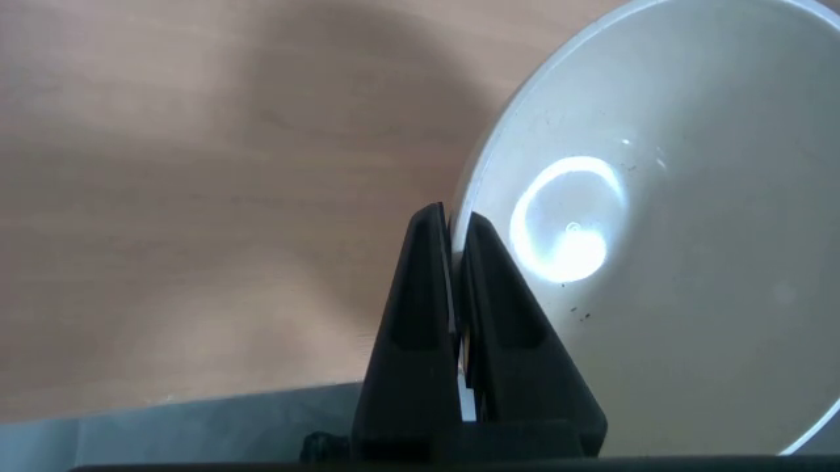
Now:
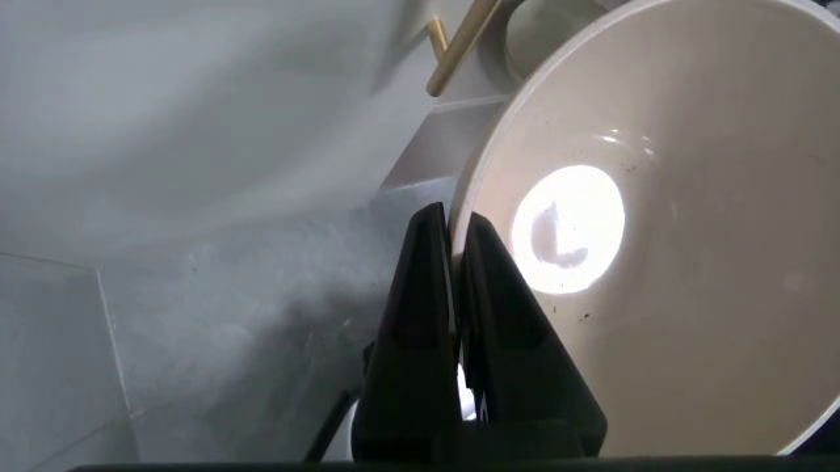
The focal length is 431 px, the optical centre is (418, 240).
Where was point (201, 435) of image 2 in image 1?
out of view
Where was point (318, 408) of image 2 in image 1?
out of view
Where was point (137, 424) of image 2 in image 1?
out of view
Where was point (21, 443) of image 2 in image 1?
out of view
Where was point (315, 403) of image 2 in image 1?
out of view
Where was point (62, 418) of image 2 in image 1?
out of view
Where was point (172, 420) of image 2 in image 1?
out of view
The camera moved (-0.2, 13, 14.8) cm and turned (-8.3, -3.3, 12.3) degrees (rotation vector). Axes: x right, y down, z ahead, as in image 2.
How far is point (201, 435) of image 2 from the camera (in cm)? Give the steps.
Same point in image 1: out of view, so can't triangulate
Depth ≈ 67.1 cm
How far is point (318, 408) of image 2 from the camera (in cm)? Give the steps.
Same point in image 1: out of view, so can't triangulate
Depth ≈ 72.9 cm
